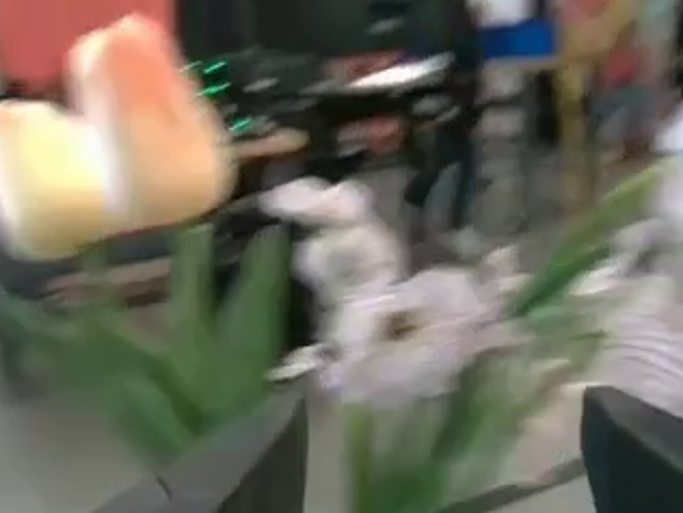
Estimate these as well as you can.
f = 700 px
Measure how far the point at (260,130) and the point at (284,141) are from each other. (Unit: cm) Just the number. 17
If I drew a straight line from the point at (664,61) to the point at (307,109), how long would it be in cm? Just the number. 254
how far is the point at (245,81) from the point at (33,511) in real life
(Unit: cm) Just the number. 181
